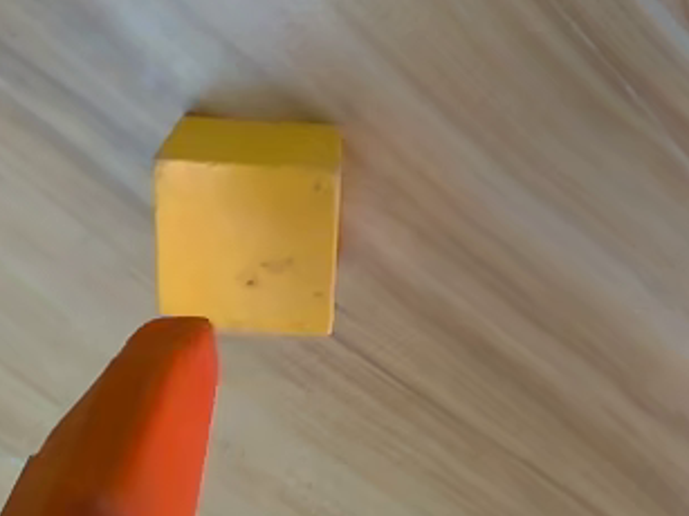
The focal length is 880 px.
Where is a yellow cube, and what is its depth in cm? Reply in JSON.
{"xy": [247, 189], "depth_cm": 18.6}
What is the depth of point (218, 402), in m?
0.252
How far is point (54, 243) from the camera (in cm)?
22.9
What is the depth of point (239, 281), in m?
0.195
